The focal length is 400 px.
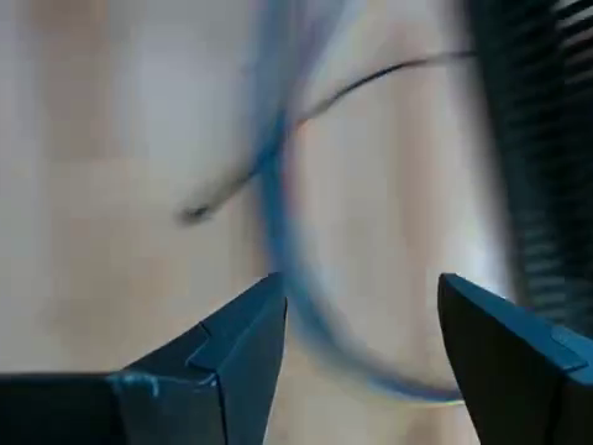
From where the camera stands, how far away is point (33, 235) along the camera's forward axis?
0.170 metres

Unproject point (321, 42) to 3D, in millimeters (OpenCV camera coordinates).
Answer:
(15, -102, 226)

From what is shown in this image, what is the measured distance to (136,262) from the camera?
0.185 meters

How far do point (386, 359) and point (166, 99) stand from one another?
0.623 ft

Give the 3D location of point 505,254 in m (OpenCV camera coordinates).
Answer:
(0.157, 0.024, 0.286)

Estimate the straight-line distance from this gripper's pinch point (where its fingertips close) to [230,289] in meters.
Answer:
0.109

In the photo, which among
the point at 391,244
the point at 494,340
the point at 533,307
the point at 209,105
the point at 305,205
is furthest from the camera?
the point at 533,307

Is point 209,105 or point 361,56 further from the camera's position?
point 361,56

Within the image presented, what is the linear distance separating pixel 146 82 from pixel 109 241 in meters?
0.074

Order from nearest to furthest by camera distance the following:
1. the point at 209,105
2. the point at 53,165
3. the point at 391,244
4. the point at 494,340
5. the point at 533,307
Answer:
1. the point at 494,340
2. the point at 53,165
3. the point at 209,105
4. the point at 391,244
5. the point at 533,307

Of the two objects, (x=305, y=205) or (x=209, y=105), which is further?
(x=305, y=205)

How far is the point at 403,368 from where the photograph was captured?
9.76 inches

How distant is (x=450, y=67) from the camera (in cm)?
26.8

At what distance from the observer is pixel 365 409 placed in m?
0.236

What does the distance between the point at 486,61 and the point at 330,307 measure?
0.205 meters

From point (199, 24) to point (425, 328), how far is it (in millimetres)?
220

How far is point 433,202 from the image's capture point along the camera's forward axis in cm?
26.0

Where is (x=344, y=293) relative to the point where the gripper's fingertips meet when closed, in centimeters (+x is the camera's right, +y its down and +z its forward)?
(0.9, 2.2, 12.2)

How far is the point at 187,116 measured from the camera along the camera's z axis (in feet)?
0.640

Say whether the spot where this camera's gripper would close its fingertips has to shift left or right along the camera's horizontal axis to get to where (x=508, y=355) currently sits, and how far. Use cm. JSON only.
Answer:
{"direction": "right", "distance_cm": 1.9}

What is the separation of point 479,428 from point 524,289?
24.9cm

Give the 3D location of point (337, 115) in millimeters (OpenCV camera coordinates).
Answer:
(24, -62, 230)

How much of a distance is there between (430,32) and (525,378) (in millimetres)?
255

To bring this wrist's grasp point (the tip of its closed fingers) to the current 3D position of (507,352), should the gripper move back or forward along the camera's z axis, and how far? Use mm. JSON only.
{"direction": "back", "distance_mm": 39}

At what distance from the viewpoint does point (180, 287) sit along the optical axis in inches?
7.60

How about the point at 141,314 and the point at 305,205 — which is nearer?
the point at 141,314

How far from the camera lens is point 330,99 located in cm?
22.8
